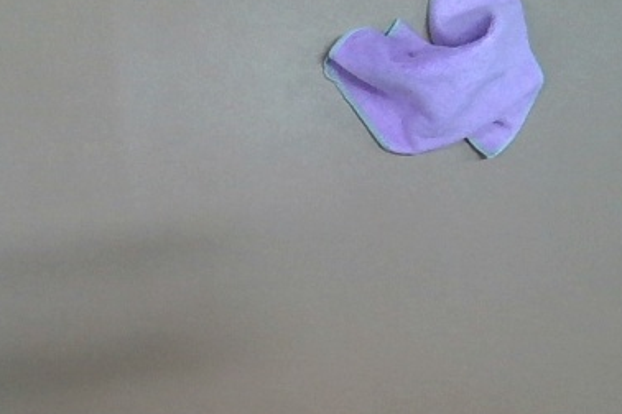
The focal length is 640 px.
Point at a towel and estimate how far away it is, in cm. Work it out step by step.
Position in the image: (469, 84)
Endpoints: (373, 134), (522, 12)
Size in pixels = √((522 - 373)² + (134 - 12)²) = 193 px
Actual size ≈ 16.9 cm
Depth = focal length · actual size / size in pixels = 640 · 16.9 / 193 = 56.0 cm
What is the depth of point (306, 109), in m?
0.582
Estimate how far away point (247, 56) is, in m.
0.572
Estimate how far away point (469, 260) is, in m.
0.613
